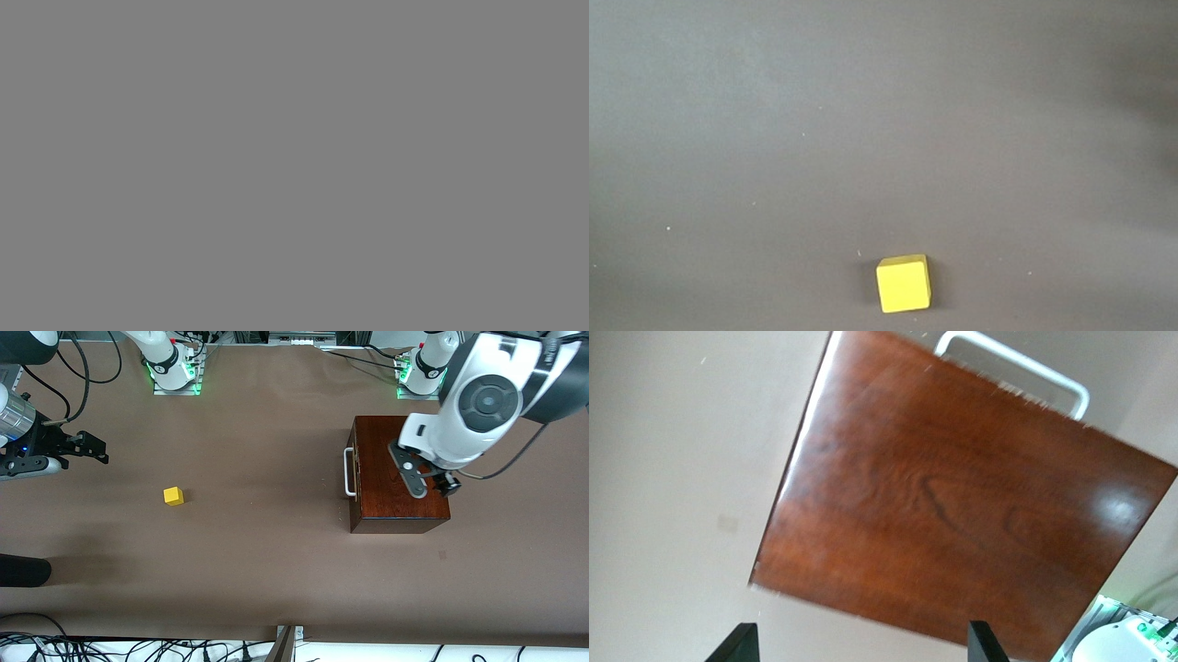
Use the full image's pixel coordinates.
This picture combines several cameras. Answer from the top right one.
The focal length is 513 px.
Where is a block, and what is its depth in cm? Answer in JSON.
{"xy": [904, 283], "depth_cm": 52.9}
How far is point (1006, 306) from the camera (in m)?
0.572
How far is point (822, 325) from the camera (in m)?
0.585
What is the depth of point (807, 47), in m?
0.542
